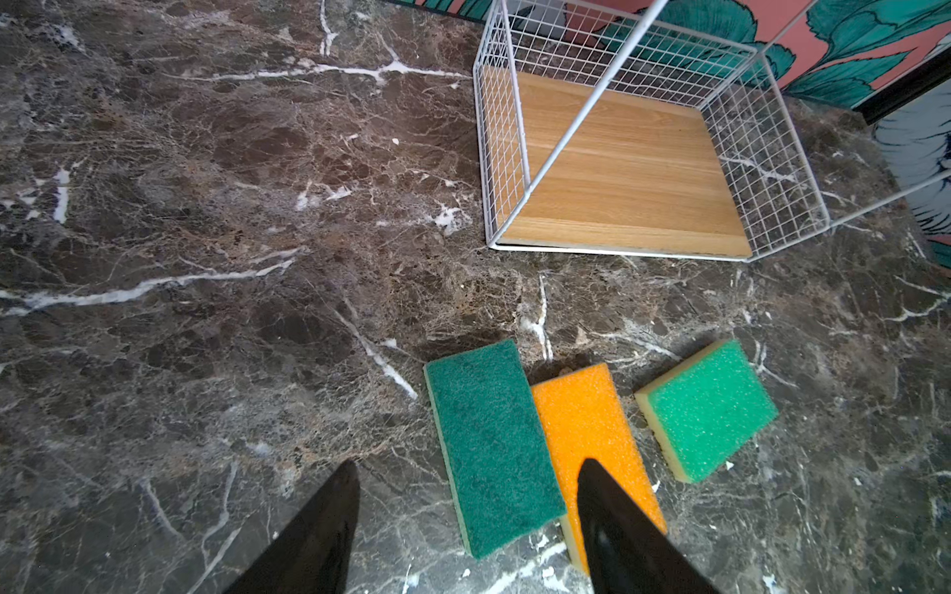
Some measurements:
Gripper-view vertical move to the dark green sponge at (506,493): Down.
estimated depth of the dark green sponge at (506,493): 8.6 inches.
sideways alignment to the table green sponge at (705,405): 8.0 inches to the right.
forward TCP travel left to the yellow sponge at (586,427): 4.5 inches.
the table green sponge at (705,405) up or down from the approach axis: Down.
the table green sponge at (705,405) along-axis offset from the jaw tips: 5.6 inches.
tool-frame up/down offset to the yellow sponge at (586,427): 4.3 inches down.
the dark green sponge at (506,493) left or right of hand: Right.
